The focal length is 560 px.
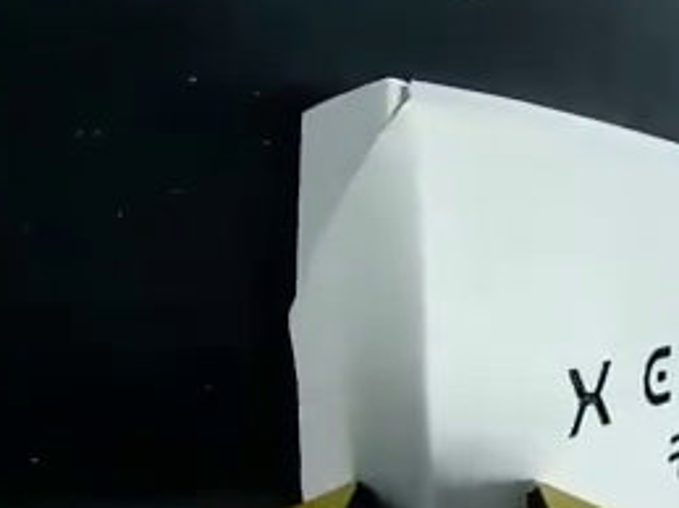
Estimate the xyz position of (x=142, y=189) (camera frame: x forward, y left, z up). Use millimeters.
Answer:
(118, 44, 15)

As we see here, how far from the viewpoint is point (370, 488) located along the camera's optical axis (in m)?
0.109

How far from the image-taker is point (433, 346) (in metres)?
0.095

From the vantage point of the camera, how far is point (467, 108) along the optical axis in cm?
9.9

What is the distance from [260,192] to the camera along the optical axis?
0.129m

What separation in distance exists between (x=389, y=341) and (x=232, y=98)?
0.067m

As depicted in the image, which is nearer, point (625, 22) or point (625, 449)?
point (625, 449)

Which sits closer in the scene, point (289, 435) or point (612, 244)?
point (612, 244)

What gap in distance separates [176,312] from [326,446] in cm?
4.6

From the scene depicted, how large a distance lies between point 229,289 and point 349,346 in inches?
1.36

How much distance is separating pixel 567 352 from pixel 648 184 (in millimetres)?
52

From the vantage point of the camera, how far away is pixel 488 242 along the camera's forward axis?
0.100 metres

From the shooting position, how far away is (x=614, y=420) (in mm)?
115

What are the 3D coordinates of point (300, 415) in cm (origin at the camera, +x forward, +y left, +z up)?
(13.2, 1.0, -3.9)

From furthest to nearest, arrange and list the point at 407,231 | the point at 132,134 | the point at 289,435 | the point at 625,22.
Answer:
1. the point at 625,22
2. the point at 289,435
3. the point at 132,134
4. the point at 407,231

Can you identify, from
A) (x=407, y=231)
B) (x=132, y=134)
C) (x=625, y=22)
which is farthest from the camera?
(x=625, y=22)

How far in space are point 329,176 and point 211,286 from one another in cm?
3.8

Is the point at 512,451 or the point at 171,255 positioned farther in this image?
the point at 171,255

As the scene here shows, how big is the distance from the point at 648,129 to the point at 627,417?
0.390 ft

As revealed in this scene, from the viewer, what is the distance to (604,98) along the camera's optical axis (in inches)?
6.69

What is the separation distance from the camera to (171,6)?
115mm

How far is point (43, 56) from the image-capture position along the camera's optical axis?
0.105m

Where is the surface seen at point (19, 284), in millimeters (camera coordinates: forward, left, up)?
(109, 72, -5)
